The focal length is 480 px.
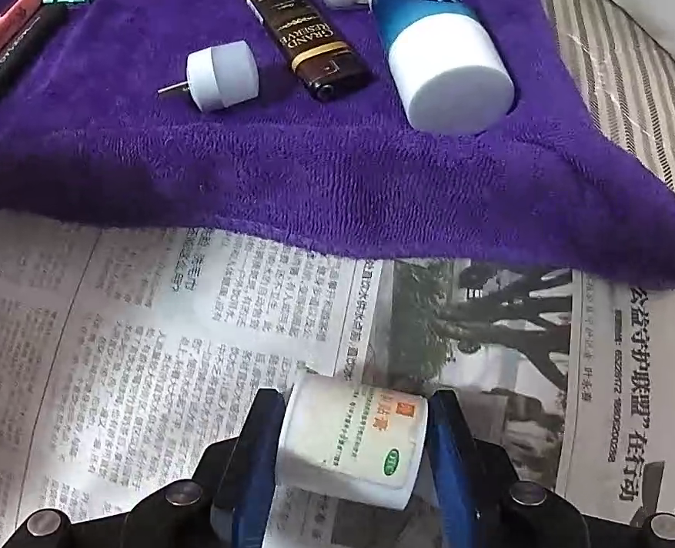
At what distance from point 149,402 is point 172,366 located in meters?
0.013

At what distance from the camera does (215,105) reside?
157 millimetres

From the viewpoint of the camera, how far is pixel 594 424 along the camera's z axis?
0.388 ft

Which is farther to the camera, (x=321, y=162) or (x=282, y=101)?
(x=282, y=101)

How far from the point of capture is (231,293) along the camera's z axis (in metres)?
0.141

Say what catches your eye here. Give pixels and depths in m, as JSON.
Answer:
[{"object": "brown lighter", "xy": [309, 41], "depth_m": 0.165}, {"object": "blue-and-white bottle", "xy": [434, 45], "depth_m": 0.131}, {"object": "white USB light", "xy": [220, 76], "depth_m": 0.149}, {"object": "newspaper", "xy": [193, 315], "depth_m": 0.139}, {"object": "small white bottle", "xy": [349, 442], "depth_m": 0.099}]

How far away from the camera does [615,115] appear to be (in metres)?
0.168

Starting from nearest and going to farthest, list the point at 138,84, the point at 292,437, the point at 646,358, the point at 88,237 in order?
the point at 292,437, the point at 646,358, the point at 88,237, the point at 138,84

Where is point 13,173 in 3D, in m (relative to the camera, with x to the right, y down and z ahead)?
(-0.113, -0.035, 0.134)

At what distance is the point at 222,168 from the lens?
0.127 m

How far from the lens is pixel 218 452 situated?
0.305 feet

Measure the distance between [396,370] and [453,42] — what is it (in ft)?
0.326

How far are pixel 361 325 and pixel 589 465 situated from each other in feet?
0.261

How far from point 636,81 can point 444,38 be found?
0.118 m

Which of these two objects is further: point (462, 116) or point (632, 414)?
point (462, 116)

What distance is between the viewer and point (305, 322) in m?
0.137

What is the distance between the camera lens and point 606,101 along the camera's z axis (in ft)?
0.563

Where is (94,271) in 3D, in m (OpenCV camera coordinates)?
(-0.084, -0.001, 0.147)
